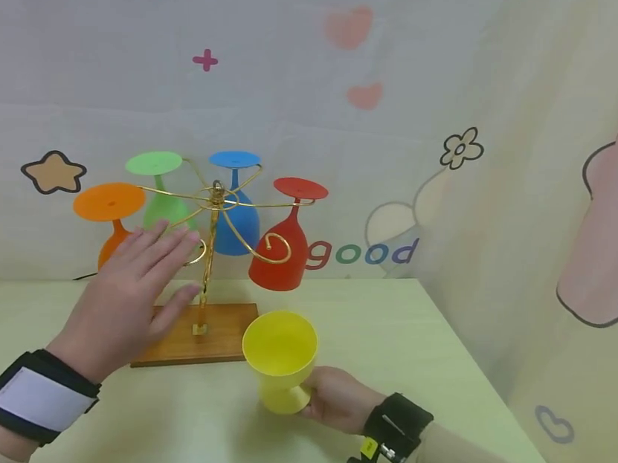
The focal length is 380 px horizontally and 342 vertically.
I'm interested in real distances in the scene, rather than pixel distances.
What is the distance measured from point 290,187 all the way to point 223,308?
31.6cm

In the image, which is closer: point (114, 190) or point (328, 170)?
point (114, 190)

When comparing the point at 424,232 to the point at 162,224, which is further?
the point at 424,232

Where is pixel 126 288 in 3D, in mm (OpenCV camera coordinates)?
(-161, 56, 327)

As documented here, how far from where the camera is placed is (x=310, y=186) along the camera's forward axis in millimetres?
522

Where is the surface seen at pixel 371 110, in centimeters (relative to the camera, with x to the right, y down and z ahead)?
(10.7, -23.0, 65.2)

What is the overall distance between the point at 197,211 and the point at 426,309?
1.894ft

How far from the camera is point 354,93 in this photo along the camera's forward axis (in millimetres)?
627

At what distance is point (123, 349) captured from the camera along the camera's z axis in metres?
0.32

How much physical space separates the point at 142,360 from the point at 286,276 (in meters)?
0.27

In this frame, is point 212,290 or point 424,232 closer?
point 212,290

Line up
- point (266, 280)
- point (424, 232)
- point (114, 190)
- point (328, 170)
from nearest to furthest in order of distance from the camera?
point (114, 190)
point (266, 280)
point (328, 170)
point (424, 232)

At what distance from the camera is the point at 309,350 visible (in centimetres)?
45.9

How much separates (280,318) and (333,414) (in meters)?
0.16

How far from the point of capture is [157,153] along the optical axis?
50.2 centimetres

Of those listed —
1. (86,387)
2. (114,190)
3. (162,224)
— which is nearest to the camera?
(86,387)

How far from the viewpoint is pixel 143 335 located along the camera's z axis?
32.8 centimetres

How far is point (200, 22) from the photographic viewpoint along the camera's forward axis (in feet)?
1.66

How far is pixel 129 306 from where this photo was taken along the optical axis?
1.048 ft

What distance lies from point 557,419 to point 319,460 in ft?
1.18

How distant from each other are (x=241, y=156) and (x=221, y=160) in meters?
0.03

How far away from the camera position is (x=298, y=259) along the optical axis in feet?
1.86

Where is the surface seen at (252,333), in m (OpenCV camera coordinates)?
(-0.068, 0.135, 0.452)
